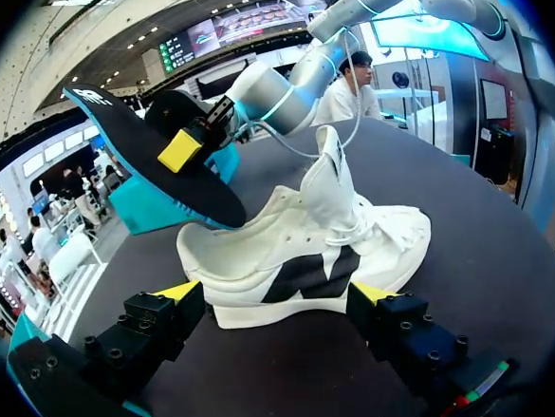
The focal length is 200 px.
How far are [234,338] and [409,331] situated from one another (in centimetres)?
20.0

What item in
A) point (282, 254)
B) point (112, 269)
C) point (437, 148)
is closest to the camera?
point (282, 254)

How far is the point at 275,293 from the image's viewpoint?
167 mm

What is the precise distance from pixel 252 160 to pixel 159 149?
574 millimetres

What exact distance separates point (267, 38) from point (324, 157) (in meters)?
6.858

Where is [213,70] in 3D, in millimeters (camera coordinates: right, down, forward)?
(-2012, -4361, 5045)

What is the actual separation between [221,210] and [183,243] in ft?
0.163

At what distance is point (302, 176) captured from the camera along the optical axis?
490mm

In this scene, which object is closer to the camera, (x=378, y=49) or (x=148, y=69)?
(x=378, y=49)

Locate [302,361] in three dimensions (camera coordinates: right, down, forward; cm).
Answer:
(2.4, 14.9, 15.4)

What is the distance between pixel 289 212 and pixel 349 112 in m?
1.178

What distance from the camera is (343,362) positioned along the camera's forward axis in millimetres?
141

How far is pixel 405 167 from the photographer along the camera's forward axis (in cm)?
39.6

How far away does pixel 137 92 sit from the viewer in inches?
191.08

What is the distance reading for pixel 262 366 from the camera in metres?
0.157

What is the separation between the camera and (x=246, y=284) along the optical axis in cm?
16.0

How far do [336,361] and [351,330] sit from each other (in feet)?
0.123

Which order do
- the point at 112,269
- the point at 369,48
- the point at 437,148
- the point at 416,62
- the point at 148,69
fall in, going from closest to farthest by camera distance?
the point at 112,269, the point at 437,148, the point at 416,62, the point at 369,48, the point at 148,69

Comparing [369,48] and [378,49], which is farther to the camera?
[369,48]

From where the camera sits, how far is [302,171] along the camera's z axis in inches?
20.29

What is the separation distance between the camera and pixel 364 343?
0.494 ft

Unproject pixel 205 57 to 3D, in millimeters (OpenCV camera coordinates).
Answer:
(-2243, -4701, 4652)

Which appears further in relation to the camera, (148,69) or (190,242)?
(148,69)
